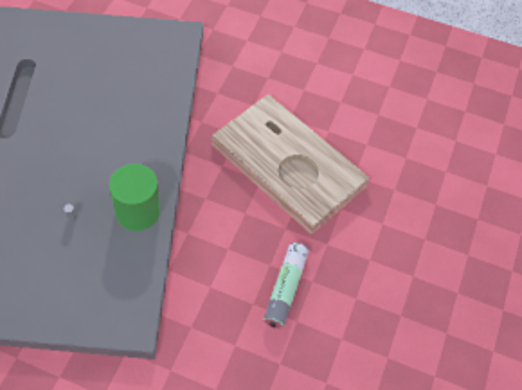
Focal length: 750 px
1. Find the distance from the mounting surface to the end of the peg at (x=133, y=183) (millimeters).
27 millimetres
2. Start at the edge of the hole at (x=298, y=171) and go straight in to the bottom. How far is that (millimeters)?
6 millimetres
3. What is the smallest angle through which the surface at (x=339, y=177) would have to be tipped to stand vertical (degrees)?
90°
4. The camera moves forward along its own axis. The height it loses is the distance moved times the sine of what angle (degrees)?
59°
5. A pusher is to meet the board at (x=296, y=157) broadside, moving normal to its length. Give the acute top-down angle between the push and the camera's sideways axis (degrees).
49°
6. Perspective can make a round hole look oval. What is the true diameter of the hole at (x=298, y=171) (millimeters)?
22 millimetres
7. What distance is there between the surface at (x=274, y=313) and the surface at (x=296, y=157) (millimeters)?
95 millimetres
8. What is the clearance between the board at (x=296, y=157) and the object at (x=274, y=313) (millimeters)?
13 millimetres
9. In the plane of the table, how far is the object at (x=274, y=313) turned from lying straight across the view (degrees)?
72°
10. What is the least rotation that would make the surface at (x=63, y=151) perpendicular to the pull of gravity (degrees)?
0°
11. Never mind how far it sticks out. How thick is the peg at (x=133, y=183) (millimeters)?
24 millimetres
